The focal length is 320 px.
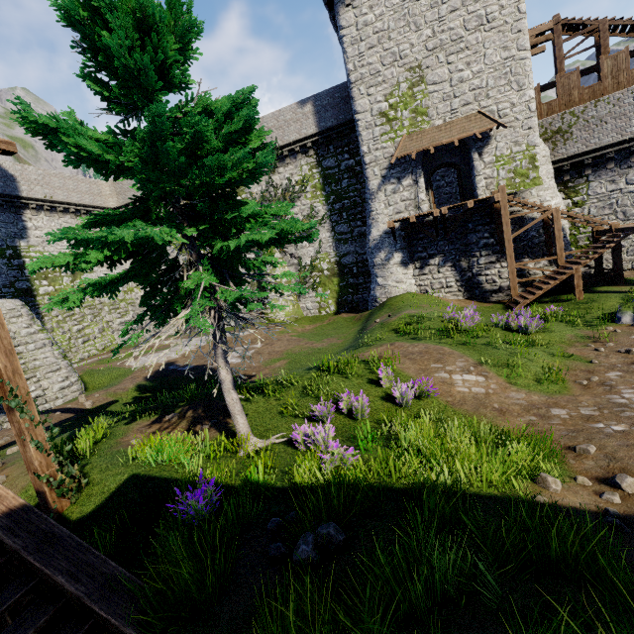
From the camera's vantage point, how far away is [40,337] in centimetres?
1592

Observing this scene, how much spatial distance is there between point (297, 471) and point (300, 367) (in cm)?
972

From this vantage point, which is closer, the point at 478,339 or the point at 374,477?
the point at 374,477

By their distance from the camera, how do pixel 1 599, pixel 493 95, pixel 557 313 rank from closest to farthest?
1. pixel 1 599
2. pixel 557 313
3. pixel 493 95

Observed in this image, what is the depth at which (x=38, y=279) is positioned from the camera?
24.5 meters

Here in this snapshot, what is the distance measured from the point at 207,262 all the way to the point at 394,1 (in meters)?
22.1

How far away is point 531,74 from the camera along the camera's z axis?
17359mm

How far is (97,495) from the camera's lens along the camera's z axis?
5.63 m

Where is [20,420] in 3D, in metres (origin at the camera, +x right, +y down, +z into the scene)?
(-4.86, 1.70, 5.20)

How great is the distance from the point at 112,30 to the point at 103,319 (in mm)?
28359

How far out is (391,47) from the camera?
19031 millimetres

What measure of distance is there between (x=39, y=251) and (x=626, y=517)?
3397 cm

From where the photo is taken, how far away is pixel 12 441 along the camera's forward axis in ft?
34.9

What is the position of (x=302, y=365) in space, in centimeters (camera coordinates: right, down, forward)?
(-70, 234, 1544)

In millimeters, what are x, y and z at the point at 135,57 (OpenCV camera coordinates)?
(-2961, -4220, 5164)

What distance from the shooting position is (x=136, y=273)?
6.20 m

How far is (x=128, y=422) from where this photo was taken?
9688 mm

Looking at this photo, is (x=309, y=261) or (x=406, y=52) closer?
(x=406, y=52)

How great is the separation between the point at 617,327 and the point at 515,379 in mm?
6765

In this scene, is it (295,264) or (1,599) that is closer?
(1,599)

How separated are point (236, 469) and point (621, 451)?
681 centimetres

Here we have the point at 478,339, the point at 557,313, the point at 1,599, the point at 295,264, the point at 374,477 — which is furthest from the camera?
the point at 295,264

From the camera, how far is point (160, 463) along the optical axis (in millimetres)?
6098
